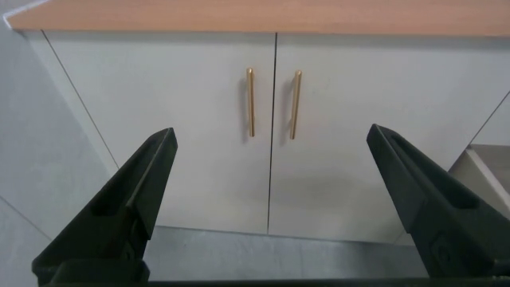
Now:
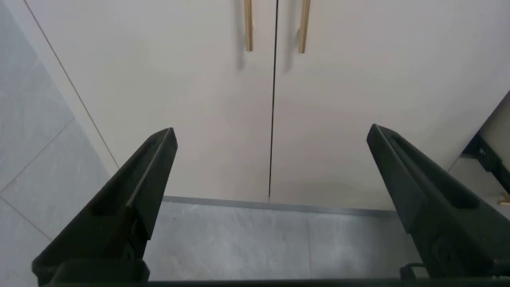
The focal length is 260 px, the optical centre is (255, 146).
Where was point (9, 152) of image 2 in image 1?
[64, 211]
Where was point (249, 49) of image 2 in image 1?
[252, 135]
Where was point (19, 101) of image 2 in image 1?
[71, 170]
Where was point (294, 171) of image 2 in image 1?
[288, 211]
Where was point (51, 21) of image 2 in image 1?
[97, 110]
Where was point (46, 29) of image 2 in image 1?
[93, 115]
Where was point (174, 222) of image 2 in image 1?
[184, 247]
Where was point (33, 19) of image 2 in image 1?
[83, 109]
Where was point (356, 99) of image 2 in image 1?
[337, 164]
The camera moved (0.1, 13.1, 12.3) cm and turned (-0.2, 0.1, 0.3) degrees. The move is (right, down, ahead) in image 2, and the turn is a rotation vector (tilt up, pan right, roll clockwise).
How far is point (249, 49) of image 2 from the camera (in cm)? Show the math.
In image 1: (252, 135)
Lens distortion: small
Without the rotation = (252, 135) rotated by (0.2, -0.1, -0.3) degrees = (251, 134)
Shift in y = 134 - 49 = 85 px
Pixels from centre = 134 - 146 = -12 px
Depth = (focal length · move down - pixels from centre · move ahead) / shift = (260 · 13.1 - (-12) · 12.3) / 85 = (3406 - (-147.6)) / 85 = 3553.6 / 85 = 41.8 cm
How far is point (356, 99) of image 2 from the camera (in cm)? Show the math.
In image 1: (337, 164)
Lens distortion: small
Without the rotation = (337, 164) rotated by (0.2, -0.1, -0.3) degrees = (337, 163)
Shift in y = 163 - 99 = 64 px
Pixels from centre = 163 - 146 = 17 px
Depth = (focal length · move down - pixels from centre · move ahead) / shift = (260 · 13.1 - 17 · 12.3) / 64 = (3406 - 209.1) / 64 = 3196.9 / 64 = 50.0 cm
